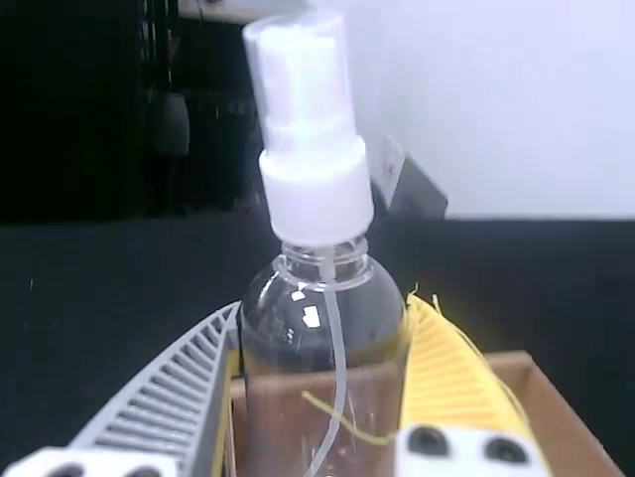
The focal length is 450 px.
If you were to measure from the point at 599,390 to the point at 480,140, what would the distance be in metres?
0.805

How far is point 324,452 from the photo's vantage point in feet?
0.370

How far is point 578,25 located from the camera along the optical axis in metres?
0.749

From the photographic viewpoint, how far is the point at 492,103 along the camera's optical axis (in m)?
0.976

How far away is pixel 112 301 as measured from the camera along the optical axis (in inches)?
12.18

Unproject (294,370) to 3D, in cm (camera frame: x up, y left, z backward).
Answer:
(-3.2, 0.3, -10.5)

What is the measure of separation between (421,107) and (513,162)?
1.308 ft

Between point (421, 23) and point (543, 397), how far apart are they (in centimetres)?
120.4

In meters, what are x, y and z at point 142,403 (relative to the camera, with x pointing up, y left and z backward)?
(-0.032, 0.031, -0.086)

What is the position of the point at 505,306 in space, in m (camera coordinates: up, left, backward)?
(-0.060, -0.163, -0.370)

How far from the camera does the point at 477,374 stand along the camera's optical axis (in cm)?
9.5

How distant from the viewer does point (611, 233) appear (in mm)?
502

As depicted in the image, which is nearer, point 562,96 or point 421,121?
point 562,96

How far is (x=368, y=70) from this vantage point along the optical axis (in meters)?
1.535

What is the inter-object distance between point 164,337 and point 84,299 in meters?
0.065

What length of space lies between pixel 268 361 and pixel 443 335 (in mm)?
43

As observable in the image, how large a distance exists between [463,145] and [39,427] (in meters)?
1.044

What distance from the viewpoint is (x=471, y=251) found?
428 millimetres

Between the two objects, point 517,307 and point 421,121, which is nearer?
point 517,307

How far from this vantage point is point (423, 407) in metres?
0.090

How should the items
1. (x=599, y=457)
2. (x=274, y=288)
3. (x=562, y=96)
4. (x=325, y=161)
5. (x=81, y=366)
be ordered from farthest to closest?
1. (x=562, y=96)
2. (x=81, y=366)
3. (x=599, y=457)
4. (x=274, y=288)
5. (x=325, y=161)

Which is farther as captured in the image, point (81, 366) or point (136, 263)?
point (136, 263)

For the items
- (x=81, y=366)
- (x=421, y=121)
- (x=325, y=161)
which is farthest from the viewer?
(x=421, y=121)
